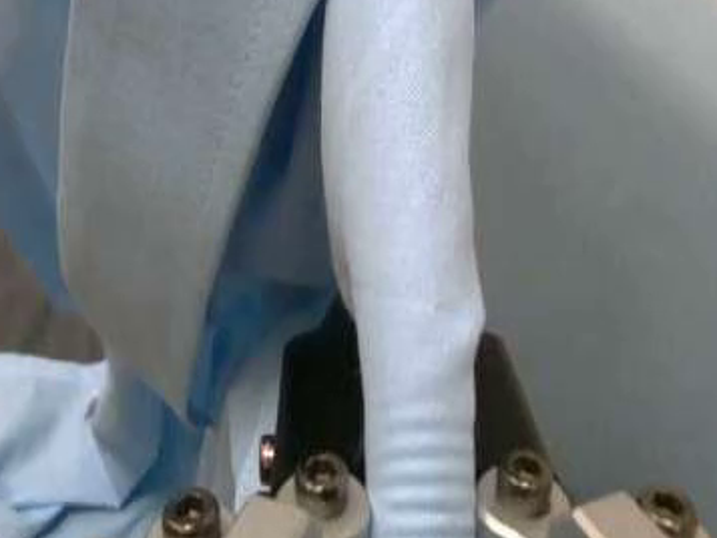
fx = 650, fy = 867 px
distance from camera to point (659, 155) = 61.1 cm
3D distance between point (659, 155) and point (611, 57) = 8.0 cm
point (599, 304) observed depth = 68.9 cm
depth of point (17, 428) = 48.3 cm
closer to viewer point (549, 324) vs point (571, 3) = point (571, 3)
